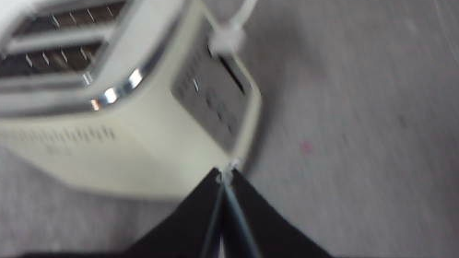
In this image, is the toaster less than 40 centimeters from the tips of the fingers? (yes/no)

Yes

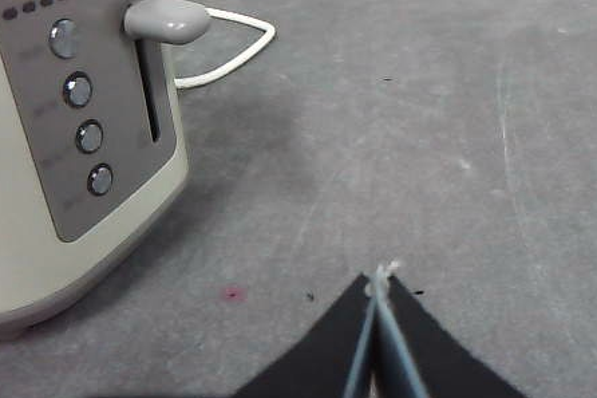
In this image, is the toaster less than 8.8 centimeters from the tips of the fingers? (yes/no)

No

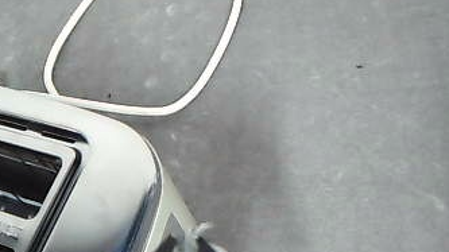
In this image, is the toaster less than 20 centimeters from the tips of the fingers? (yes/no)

No

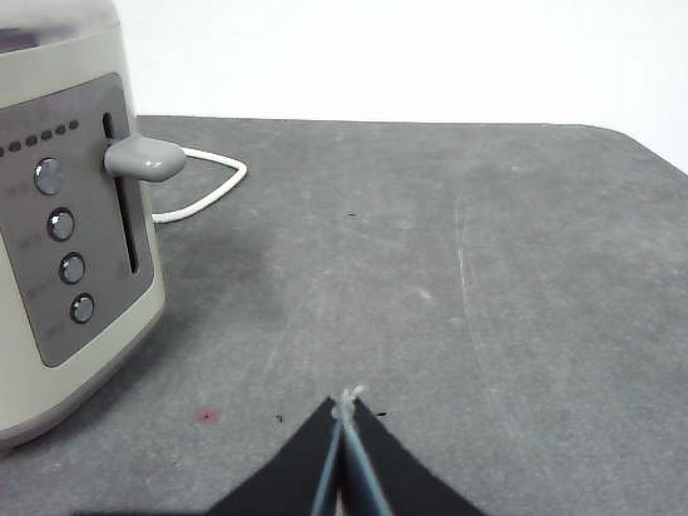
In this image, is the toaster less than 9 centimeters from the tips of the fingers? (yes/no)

No

